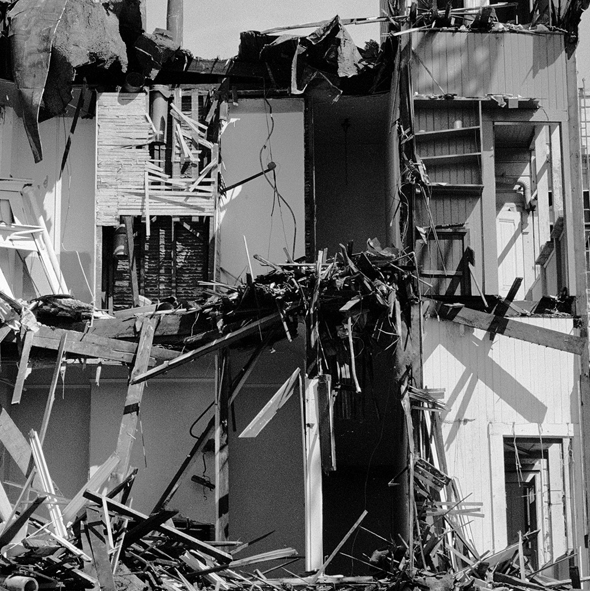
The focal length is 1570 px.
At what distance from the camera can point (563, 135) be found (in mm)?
23277

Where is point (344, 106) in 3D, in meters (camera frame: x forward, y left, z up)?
(25.36, -0.79, 3.03)

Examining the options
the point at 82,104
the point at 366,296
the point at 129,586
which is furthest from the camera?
the point at 82,104

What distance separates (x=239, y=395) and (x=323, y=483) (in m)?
1.82

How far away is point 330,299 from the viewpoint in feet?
68.9

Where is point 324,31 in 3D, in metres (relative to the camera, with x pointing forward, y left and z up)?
(24.34, -0.44, 4.07)

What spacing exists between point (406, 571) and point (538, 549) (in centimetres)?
425

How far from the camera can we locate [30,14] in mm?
24663

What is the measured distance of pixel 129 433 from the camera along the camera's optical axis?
21552 millimetres

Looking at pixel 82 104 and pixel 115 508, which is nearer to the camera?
pixel 115 508

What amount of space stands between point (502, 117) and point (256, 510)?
6800 millimetres

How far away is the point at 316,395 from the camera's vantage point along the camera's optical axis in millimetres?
21931

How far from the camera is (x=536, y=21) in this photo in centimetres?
2362

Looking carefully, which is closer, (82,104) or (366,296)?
(366,296)

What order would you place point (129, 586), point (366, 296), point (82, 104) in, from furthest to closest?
point (82, 104), point (366, 296), point (129, 586)

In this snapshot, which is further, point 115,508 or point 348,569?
point 348,569

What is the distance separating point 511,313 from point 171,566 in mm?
6506

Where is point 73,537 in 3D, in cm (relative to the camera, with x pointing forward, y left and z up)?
(1883, 267, -292)

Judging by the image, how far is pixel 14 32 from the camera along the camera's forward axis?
2466 centimetres

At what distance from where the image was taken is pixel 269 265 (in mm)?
21724

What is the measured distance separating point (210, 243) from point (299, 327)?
3358 millimetres

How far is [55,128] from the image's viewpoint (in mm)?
25008

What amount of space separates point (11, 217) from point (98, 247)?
1.42m
